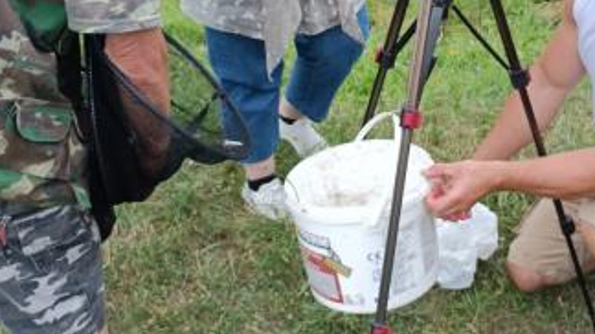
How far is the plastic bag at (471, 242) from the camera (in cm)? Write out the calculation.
Edges: (472, 208), (472, 285)
Actual size ≈ 25.6 cm
Apparent size = 285 − 208 = 77 px
Focal length ≈ 770 px
Distance from the camera = focal length × actual size / apparent size = 770 × 25.6 / 77 = 256.0 cm
